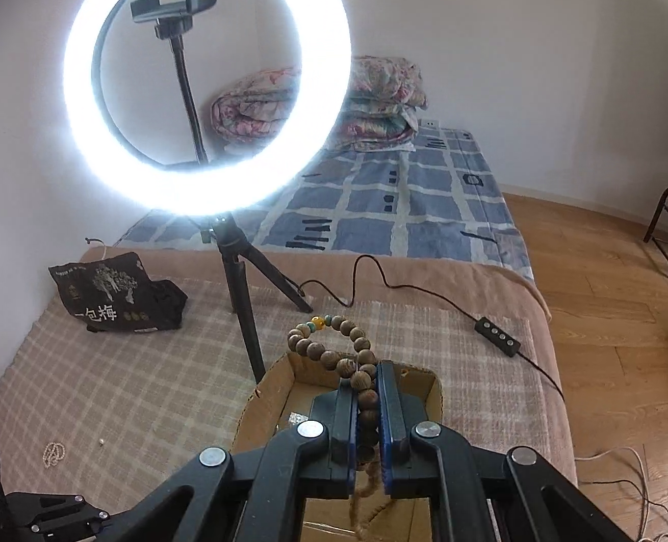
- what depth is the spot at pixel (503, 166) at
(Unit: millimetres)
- Roughly 1353 millimetres
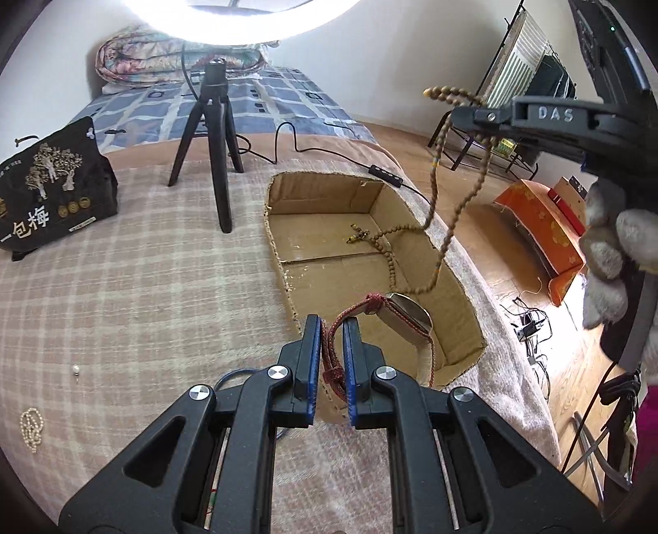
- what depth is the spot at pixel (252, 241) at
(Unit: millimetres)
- Roughly 291 millimetres
